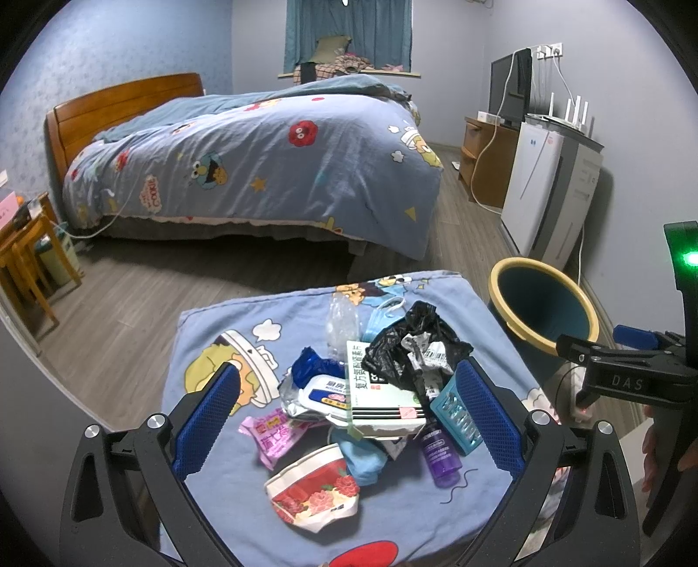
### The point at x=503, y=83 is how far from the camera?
1.133 m

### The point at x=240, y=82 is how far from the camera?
2.462 m

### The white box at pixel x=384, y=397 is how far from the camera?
0.252 m

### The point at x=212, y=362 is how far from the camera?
0.346 m

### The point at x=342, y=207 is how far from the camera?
0.635 m

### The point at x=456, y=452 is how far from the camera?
0.252 m

